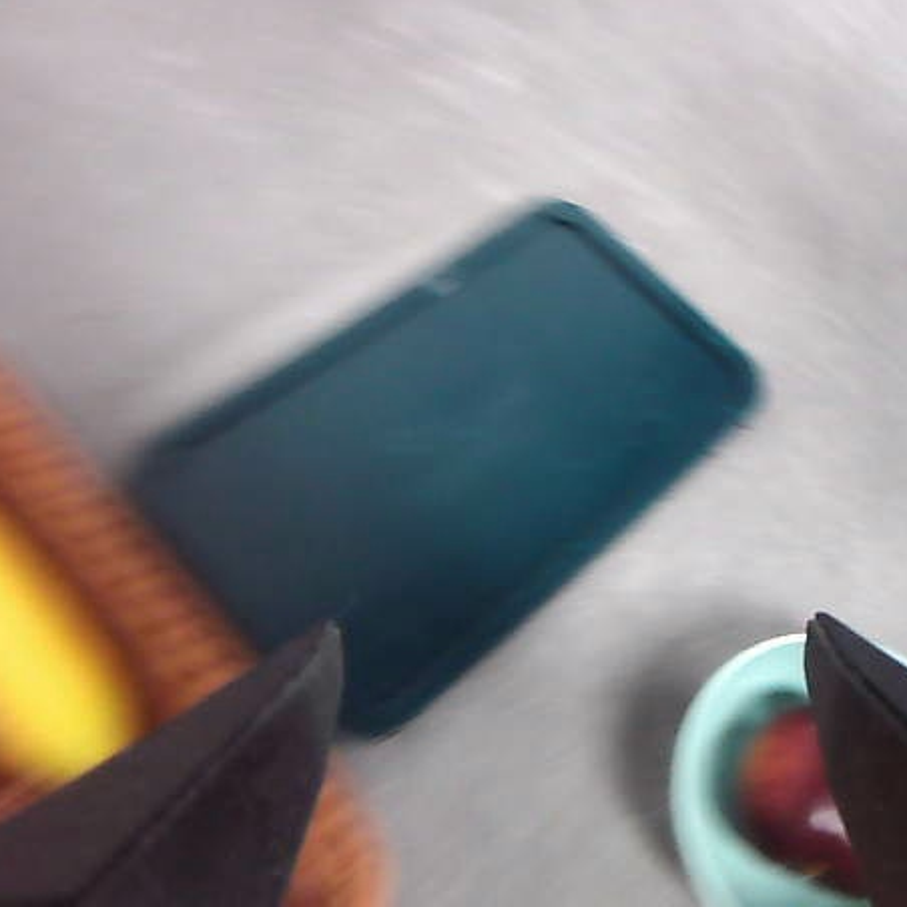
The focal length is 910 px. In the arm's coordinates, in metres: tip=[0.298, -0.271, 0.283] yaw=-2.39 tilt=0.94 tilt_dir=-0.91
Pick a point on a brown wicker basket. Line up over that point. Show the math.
Brown wicker basket: pixel (185, 651)
Where the gripper would land: (500, 885)
Offset right in the picture ≈ -0.109 m
Offset up in the picture ≈ 0.061 m
Picture right, in the arm's axes = (cos(yaw), sin(yaw)) = (cos(-2.39), sin(-2.39)) = (-0.731, -0.683)
Picture up, in the arm's axes = (-sin(yaw), cos(yaw)) = (0.683, -0.731)
Move = offset right × picture right + offset up × picture up = -0.109 × (-0.731, -0.683) + 0.061 × (0.683, -0.731) = (0.121, 0.030) m
Target = tip + move = (0.298, -0.271) + (0.121, 0.030) = (0.419, -0.241) m
Distance to move = √(0.121² + 0.030²) = 0.125 m
Lined up before the move (within 0.02 m)? 0.125 ≥ 0.02, so no
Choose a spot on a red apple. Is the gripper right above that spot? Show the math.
Red apple: pixel (791, 817)
Where the gripper would land: (500, 885)
Offset right in the picture ≈ 0.101 m
Offset up in the picture ≈ 0.018 m
Picture right, in the arm's axes = (cos(yaw), sin(yaw)) = (cos(-2.39), sin(-2.39)) = (-0.731, -0.683)
Picture up, in the arm's axes = (-sin(yaw), cos(yaw)) = (0.683, -0.731)
Move = offset right × picture right + offset up × picture up = 0.101 × (-0.731, -0.683) + 0.018 × (0.683, -0.731) = (-0.062, -0.082) m
Target = tip + move = (0.298, -0.271) + (-0.062, -0.082) = (0.236, -0.353) m
Distance to move = √((-0.062)² + (-0.082)²) = 0.103 m
Lined up (within 0.02 m)? 0.103 ≥ 0.02, so no
